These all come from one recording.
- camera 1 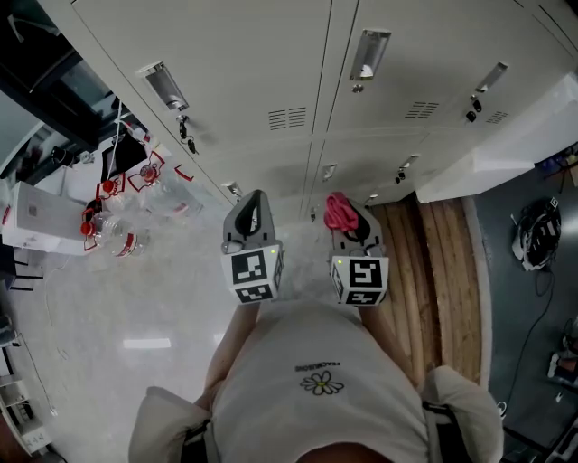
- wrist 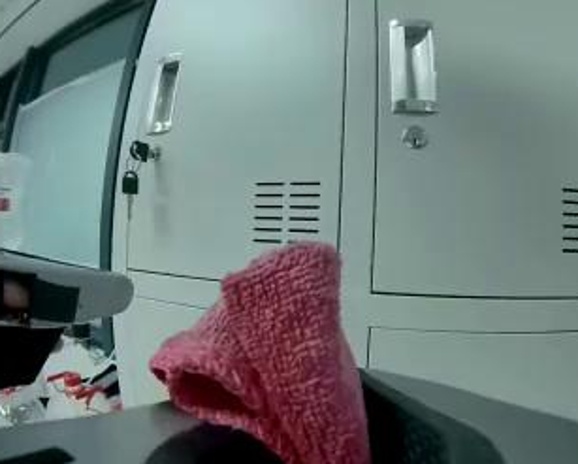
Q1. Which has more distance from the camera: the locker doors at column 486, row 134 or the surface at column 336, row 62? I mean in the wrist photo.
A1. The surface at column 336, row 62

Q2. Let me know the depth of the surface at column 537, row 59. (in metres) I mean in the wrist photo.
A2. Around 0.190 m

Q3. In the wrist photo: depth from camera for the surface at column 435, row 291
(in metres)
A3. Around 0.222 m

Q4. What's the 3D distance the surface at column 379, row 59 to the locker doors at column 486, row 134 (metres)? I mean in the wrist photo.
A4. Around 0.127 m

